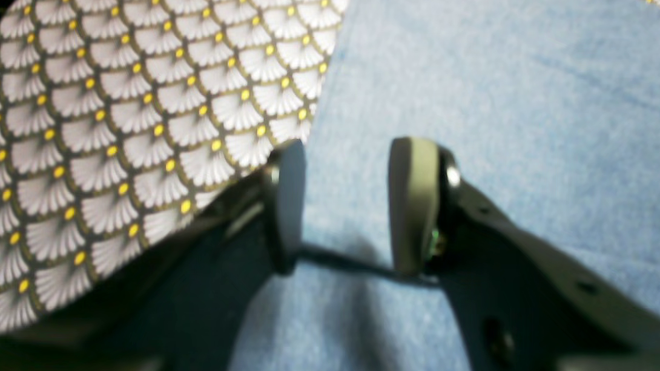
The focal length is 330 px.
Q1. In this picture, how far from the camera is the point at (272, 319)?
a) 3.8 centimetres b) 16.8 centimetres c) 8.0 centimetres
A1. b

Q2. So how far away from us is the point at (12, 307) in this picture?
a) 26.8 centimetres b) 17.2 centimetres c) 64.9 centimetres d) 41.7 centimetres
A2. b

Q3. Please determine how far apart the point at (272, 319) and the point at (504, 120) are.
a) 9.8 centimetres b) 18.6 centimetres c) 5.1 centimetres
A3. b

Q4. nearer the camera? the point at (329, 118) or the point at (471, 331)
a) the point at (471, 331) b) the point at (329, 118)
A4. a

Q5. I need to know which of the point at (182, 298) and the point at (642, 128) is farther from the camera.
a) the point at (642, 128) b) the point at (182, 298)
A5. a

